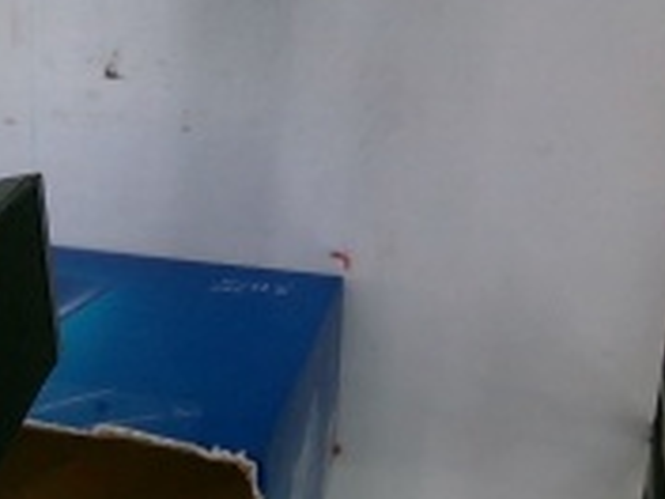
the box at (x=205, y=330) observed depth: 30.6 cm
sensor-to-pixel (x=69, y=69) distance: 37.2 cm
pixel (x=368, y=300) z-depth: 37.9 cm
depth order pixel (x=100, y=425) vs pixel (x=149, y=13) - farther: pixel (x=149, y=13)
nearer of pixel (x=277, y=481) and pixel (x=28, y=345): pixel (x=28, y=345)
